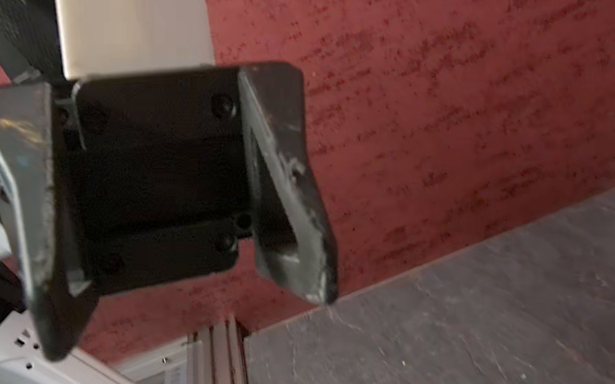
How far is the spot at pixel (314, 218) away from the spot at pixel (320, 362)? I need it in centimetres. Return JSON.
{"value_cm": 60.1}

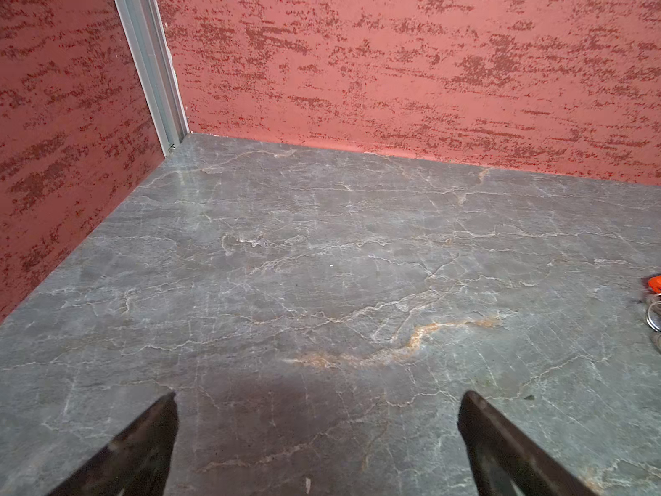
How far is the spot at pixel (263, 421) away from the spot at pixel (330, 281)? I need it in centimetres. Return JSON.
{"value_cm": 11.3}

